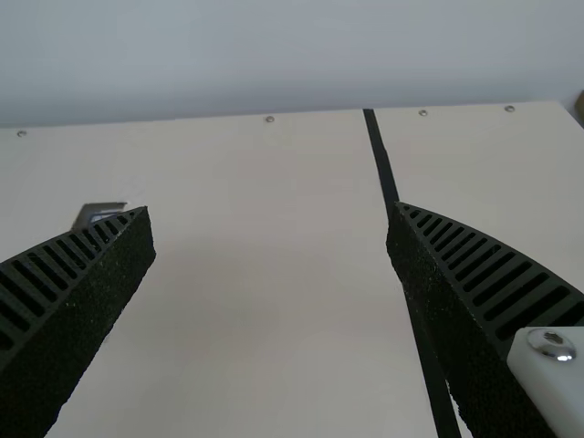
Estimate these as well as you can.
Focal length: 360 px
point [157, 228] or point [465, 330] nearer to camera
Point [465, 330]
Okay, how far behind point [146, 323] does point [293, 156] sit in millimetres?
162 mm
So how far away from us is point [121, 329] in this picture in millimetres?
371 mm
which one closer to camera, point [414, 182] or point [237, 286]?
Point [237, 286]
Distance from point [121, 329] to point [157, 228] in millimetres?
137 mm
